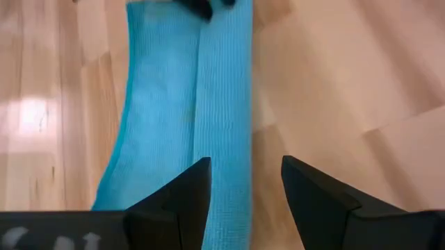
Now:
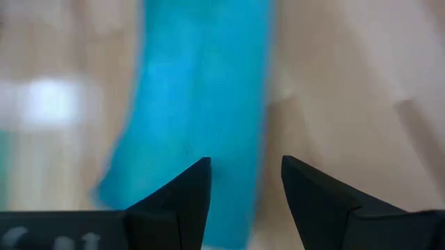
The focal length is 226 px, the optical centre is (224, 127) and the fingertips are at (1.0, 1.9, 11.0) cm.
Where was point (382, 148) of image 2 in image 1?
[355, 172]
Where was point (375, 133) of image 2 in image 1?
[348, 159]
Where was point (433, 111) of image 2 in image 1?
[394, 140]
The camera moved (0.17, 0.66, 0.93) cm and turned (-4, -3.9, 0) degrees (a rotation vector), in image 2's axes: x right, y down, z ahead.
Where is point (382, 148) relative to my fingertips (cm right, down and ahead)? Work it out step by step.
Same point in image 1: (355, 172)
Lens distortion: small
With the camera's turn undone = (355, 172) rotated by (4, 3.9, 0) degrees = (375, 157)
Disparity in y = 157 − 148 = 9 px, too small to triangulate
Estimated depth ≈ 11.4 cm
Right of the camera = (x − centre x) × depth ÷ focal length = (382 − 224) × 11.4 ÷ 226 = 8.0 cm
Down from the camera = (y − centre y) × depth ÷ focal length = (148 − 127) × 11.4 ÷ 226 = 1.1 cm
Offset = (right, down, depth) − fingertips = (8.0, 1.1, 11.4) − (1.0, 1.9, 11.0) = (7.0, -0.8, 0.4) cm
Between the fingers? no
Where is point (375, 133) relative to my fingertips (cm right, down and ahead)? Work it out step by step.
Same point in image 1: (348, 159)
Lens distortion: small
With the camera's turn undone = (348, 159) rotated by (4, 3.9, 0) degrees = (368, 144)
Disparity in y = 144 − 133 = 11 px
Pixels from centre = 144 − 127 = 17 px
Depth = (focal length × move down − pixels from centre × move ahead) ÷ disparity = (226 × 0.66 − 17 × 0.93) ÷ 11 = (149.16 − 15.81) ÷ 11 = 133.35 ÷ 11 = 12.1 cm
Right of the camera = (x − centre x) × depth ÷ focal length = (375 − 224) × 12.1 ÷ 226 = 8.1 cm
Down from the camera = (y − centre y) × depth ÷ focal length = (133 − 127) × 12.1 ÷ 226 = 0.3 cm
Offset = (right, down, depth) − fingertips = (8.1, 0.3, 12.1) − (1.0, 1.9, 11.0) = (7.1, -1.6, 1.1) cm
Between the fingers? no
